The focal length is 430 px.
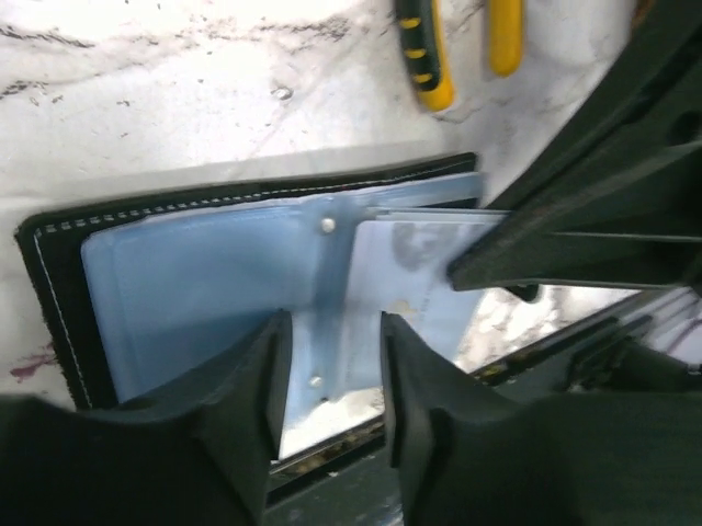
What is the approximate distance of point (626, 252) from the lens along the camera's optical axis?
0.15 metres

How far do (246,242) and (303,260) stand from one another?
0.02 meters

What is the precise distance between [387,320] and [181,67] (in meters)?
0.09

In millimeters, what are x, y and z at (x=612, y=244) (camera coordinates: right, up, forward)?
(91, 8, 150)

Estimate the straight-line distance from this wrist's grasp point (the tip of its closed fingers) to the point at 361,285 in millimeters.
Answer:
16

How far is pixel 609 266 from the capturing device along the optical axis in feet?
0.51

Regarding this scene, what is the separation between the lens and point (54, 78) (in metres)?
0.10

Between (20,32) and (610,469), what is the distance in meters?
0.13

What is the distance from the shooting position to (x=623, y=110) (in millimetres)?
123

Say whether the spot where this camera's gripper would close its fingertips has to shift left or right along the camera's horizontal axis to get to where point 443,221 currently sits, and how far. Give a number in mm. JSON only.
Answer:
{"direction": "right", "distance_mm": 36}

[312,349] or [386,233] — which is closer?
[386,233]

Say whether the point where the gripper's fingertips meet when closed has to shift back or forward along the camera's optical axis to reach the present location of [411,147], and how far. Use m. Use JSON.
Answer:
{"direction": "forward", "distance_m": 0.025}

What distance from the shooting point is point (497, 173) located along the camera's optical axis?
8.53 inches

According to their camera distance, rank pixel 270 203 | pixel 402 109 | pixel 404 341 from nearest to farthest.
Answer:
1. pixel 404 341
2. pixel 270 203
3. pixel 402 109

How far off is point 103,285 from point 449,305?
4.70 inches

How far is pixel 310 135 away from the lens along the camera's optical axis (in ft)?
0.47

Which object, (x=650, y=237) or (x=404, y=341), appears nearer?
(x=404, y=341)

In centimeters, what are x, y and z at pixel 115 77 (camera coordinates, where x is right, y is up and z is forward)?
(-5.9, 4.7, 10.5)

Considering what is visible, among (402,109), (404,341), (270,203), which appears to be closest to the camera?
(404,341)

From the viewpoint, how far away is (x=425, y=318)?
0.17m

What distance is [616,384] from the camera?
42.1cm

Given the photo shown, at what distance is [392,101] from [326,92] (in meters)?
0.03

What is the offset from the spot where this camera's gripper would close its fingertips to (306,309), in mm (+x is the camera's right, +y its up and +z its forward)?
(-11, 4, 9)

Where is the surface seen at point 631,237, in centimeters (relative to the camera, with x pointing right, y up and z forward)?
(8.9, 1.0, 13.7)

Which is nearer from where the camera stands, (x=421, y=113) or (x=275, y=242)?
(x=275, y=242)

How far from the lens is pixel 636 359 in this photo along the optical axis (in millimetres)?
415
